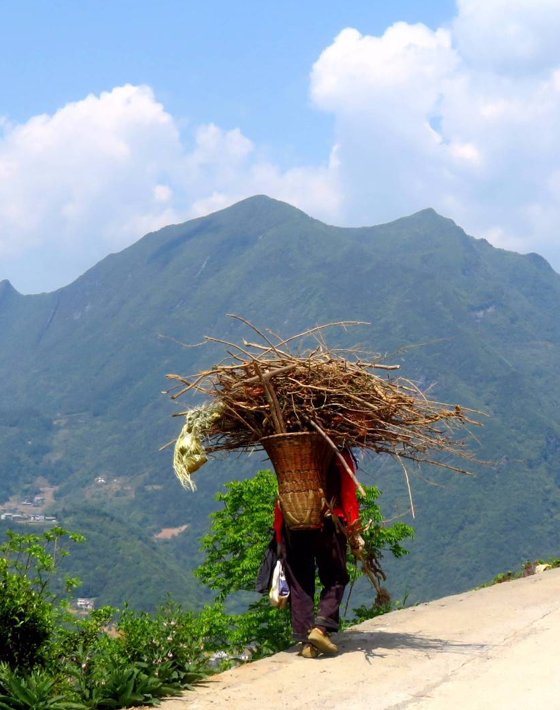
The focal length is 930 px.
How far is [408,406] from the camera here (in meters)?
7.20

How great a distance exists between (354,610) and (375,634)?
200 inches

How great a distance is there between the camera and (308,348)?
7.69 m

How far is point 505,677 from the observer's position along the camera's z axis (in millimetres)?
6196

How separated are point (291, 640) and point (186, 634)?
780 centimetres

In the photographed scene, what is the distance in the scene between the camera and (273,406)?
23.2 ft

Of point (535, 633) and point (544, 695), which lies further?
point (535, 633)

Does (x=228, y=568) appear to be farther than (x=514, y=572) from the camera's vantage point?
Yes

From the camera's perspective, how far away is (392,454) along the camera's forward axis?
7.35 metres

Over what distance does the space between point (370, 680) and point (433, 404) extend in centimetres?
208

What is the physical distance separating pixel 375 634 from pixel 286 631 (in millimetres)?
8005

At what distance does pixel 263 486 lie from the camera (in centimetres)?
1671

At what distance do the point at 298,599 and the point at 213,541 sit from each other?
33.3ft

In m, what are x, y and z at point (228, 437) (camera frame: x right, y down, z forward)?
(-0.42, 0.67, 7.61)

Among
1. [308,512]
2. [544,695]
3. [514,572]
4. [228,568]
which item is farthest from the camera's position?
[228,568]

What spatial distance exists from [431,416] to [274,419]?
1.20m

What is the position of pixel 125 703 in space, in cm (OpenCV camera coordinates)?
(-97, 219, 598)

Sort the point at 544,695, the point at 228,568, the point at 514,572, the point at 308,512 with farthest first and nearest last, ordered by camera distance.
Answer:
1. the point at 228,568
2. the point at 514,572
3. the point at 308,512
4. the point at 544,695

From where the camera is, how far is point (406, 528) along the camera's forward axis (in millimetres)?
15586

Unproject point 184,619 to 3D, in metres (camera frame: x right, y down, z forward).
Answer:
(-0.70, 1.94, 6.95)

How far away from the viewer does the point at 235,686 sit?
6508 mm

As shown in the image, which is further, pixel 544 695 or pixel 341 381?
pixel 341 381

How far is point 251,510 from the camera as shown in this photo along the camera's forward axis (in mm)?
16655
